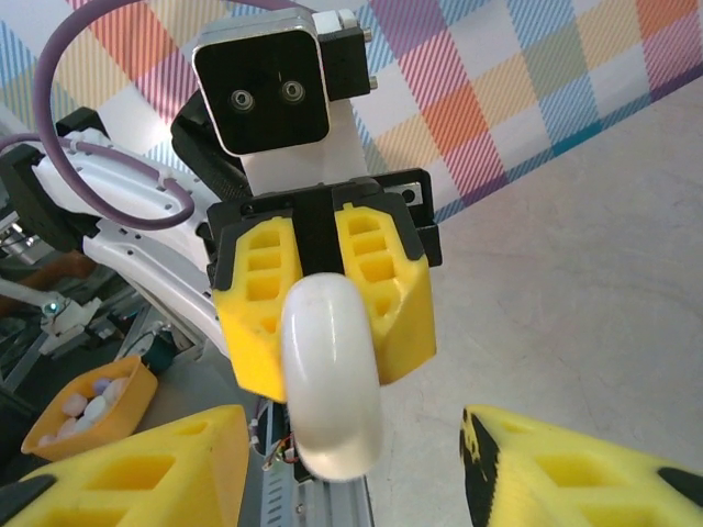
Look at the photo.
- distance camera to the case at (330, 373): 9.3 cm
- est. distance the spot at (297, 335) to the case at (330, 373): 1.2 cm
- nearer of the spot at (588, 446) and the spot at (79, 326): the spot at (588, 446)
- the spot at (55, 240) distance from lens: 41.1 cm
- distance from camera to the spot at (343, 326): 9.7 cm
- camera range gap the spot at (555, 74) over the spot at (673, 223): 20.6 cm
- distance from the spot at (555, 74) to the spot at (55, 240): 72.6 cm
